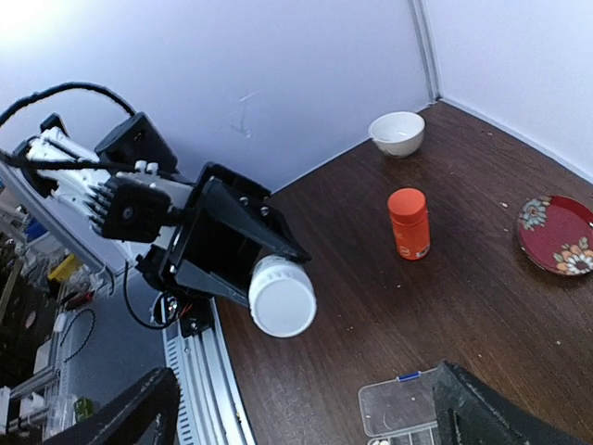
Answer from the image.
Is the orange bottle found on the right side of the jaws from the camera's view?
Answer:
Yes
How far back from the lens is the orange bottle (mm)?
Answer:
408 mm
